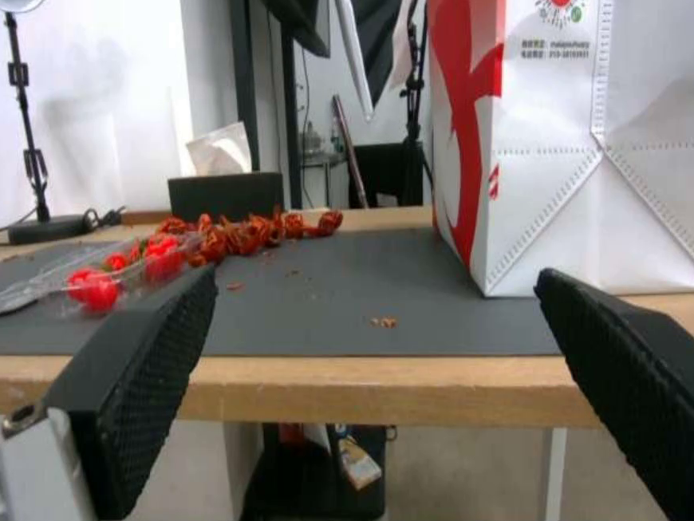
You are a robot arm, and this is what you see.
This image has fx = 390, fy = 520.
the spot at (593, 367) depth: 4 inches
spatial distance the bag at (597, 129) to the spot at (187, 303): 13 inches
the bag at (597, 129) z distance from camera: 12 inches
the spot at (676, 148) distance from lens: 12 inches
